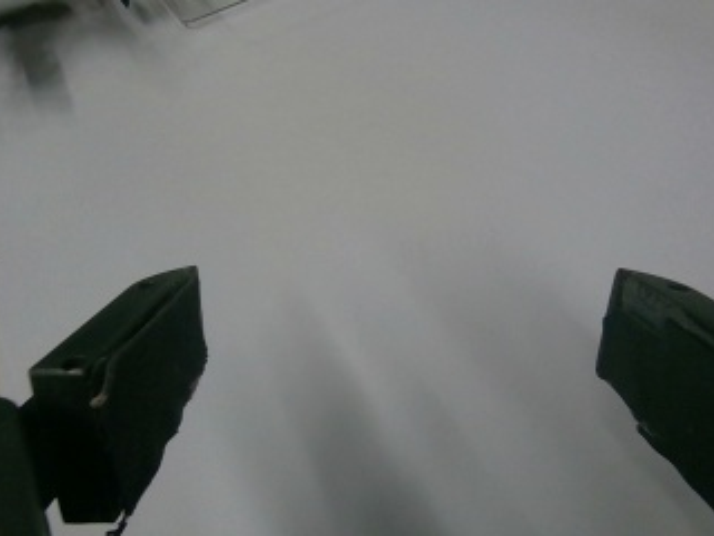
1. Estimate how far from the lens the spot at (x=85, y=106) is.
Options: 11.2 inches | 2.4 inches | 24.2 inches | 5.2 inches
11.2 inches
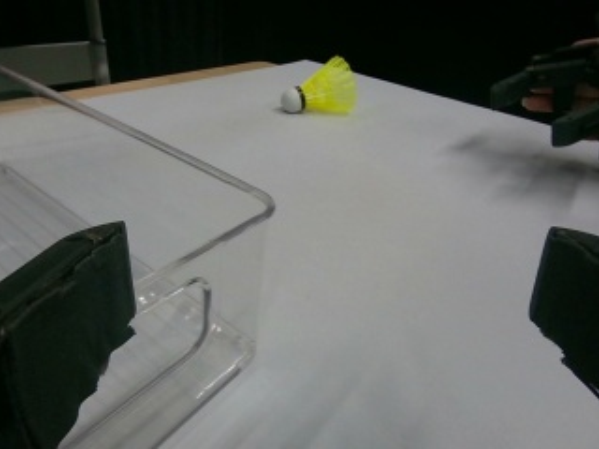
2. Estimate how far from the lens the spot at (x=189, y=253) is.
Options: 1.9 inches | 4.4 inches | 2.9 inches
4.4 inches
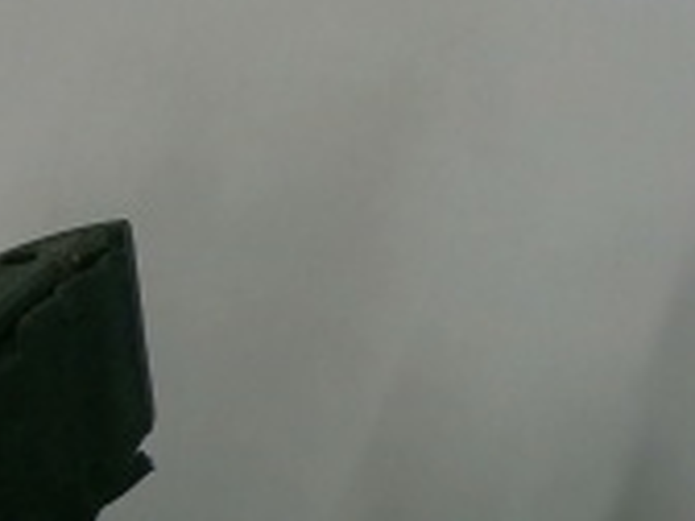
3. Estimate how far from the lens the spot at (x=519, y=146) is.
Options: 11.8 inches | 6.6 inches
6.6 inches
